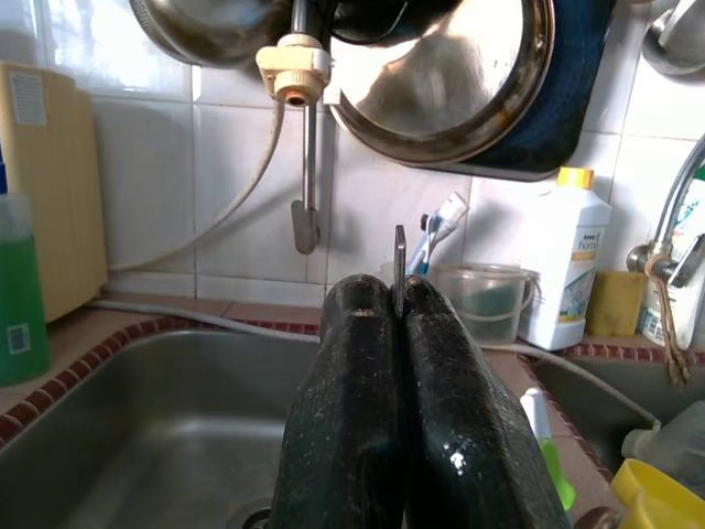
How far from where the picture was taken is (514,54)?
1.508 feet

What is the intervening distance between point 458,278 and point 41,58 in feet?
1.941

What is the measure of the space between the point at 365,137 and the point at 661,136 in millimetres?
393

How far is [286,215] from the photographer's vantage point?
60.4 centimetres

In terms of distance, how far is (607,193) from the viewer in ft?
1.957

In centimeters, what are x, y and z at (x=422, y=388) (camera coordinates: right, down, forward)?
(1.0, 1.8, 6.4)

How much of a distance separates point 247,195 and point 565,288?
406mm

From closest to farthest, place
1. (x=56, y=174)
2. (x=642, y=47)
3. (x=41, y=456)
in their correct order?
(x=41, y=456) < (x=56, y=174) < (x=642, y=47)

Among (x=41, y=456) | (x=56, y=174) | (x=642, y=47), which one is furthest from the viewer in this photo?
(x=642, y=47)

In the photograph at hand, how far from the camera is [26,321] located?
1.290 feet

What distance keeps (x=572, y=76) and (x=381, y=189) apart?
0.261m

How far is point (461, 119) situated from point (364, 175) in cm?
15.3

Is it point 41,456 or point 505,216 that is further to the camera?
point 505,216

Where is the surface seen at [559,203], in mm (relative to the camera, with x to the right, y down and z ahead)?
(243, -71, 525)

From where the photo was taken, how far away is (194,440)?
55.6 cm

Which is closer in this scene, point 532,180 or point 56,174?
point 56,174

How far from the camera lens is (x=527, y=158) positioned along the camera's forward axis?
547mm

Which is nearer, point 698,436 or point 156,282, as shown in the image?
point 698,436

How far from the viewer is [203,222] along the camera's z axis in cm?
60.7

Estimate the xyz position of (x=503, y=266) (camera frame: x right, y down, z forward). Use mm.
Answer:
(207, 5, 617)

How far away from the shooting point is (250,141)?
58.1cm

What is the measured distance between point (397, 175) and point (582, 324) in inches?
12.07

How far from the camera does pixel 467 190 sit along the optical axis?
59.7 cm
